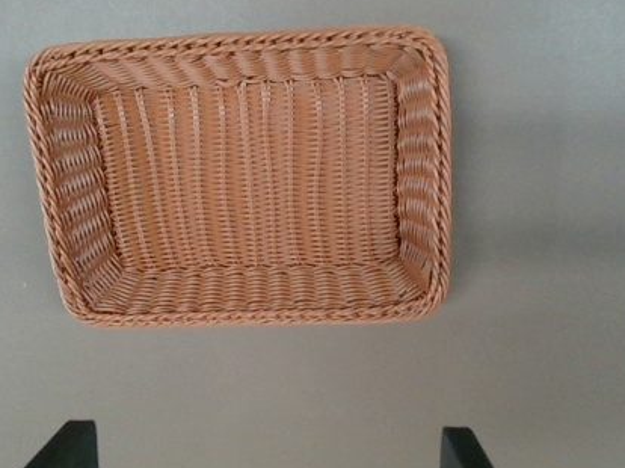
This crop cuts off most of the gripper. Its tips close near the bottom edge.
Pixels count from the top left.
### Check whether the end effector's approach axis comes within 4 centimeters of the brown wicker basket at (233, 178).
Nope.

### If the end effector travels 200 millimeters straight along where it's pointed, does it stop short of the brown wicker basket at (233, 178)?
Yep.

